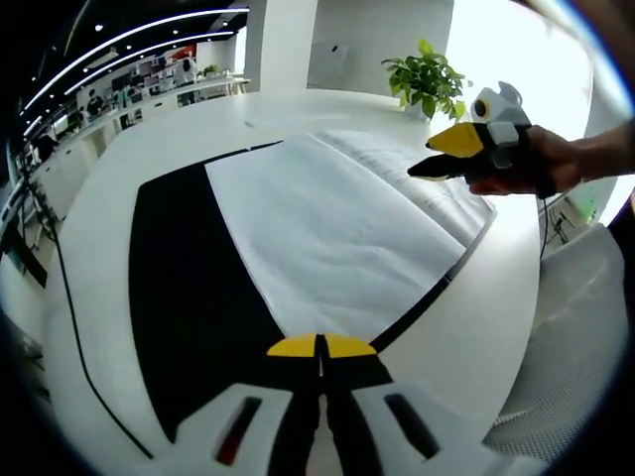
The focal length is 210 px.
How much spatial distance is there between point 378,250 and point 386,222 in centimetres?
3.8

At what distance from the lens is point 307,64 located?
2186 millimetres

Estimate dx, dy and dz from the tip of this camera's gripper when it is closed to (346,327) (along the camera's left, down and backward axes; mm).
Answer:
(-14, 1, -13)

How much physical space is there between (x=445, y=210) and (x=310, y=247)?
0.17 meters

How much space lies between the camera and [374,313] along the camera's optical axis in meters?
0.14

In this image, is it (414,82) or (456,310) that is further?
(414,82)

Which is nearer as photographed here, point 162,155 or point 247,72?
point 162,155

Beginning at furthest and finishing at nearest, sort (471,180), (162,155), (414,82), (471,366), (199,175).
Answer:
(414,82) → (162,155) → (199,175) → (471,180) → (471,366)

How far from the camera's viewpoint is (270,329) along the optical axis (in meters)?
0.12

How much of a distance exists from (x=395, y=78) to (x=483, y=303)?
0.93m

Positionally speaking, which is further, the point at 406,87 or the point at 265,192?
the point at 406,87

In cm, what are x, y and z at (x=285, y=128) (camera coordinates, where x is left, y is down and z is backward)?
(7.2, -22.4, -38.2)

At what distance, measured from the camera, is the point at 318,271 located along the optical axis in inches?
6.16

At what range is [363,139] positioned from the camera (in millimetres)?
355

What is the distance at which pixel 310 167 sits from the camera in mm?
260

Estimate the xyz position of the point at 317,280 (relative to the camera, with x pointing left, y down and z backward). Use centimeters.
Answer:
(0.2, 3.1, -15.1)

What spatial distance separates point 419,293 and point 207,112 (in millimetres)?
714

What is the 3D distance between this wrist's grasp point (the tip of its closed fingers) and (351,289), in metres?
0.04

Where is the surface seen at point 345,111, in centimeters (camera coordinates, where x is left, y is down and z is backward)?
(-7.9, -39.4, -56.3)

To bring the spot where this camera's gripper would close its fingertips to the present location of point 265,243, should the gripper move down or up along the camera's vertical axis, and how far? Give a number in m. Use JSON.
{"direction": "up", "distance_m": 0.054}

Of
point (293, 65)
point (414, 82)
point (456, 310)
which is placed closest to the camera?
point (456, 310)

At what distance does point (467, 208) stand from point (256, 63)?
2905 mm

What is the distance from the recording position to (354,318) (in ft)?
0.44

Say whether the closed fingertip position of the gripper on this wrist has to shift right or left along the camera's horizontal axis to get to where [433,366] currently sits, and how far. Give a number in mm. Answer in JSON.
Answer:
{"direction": "right", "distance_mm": 76}

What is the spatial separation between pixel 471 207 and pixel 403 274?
180mm

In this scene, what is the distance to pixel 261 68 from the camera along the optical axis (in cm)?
189.1

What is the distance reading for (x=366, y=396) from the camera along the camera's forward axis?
5.6cm
